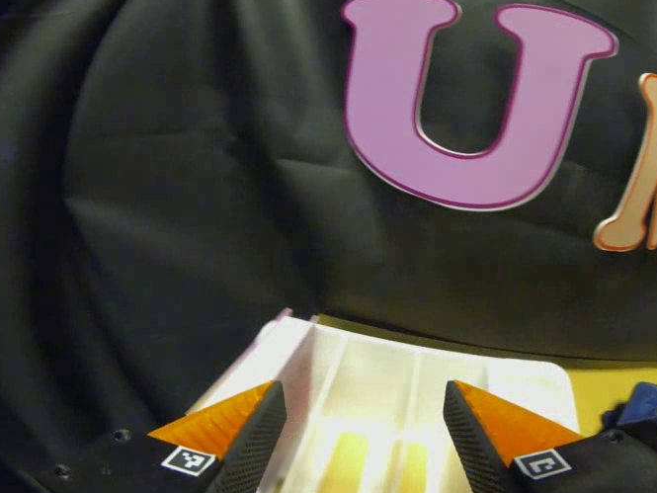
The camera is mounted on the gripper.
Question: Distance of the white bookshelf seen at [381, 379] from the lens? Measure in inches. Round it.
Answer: approximately 13 in

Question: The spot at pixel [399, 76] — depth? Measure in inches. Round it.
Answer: approximately 13 in

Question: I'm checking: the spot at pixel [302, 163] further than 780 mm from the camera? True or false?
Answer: false

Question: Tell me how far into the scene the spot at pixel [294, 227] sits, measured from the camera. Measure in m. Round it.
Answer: approximately 0.49 m

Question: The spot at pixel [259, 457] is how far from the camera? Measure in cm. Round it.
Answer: approximately 9 cm

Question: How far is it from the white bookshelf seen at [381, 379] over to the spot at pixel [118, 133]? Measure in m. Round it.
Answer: approximately 0.48 m

